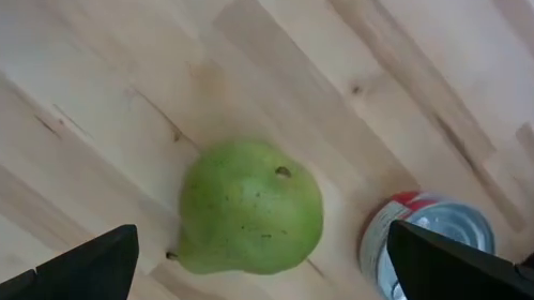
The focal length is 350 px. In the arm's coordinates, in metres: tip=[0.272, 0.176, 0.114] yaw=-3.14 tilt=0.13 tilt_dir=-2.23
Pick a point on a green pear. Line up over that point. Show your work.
Green pear: at (249, 210)
Spot straight below the gripper: (248, 186)
Gap right in the picture: about 0.000 m
Gap up in the picture: about -0.010 m
Picture right, in the arm's axes = (cos(yaw), sin(yaw)) = (cos(-3.14), sin(-3.14)) = (-1.000, -0.002)
Picture up, in the arm's axes = (-sin(yaw), cos(yaw)) = (0.002, -1.000)
Move = gap right * picture right + gap up * picture up = 0.000 * (-1.000, -0.002) + (-0.010) * (0.002, -1.000) = (0.000, 0.010) m
New position = tip + move = (0.272, 0.176) + (0.000, 0.010) = (0.272, 0.186) m
Length of the move = sqrt(0.000^2 + 0.010^2) = 0.010 m
Lined up to begin with (within 0.02 m)? 0.010 < 0.02, so yes
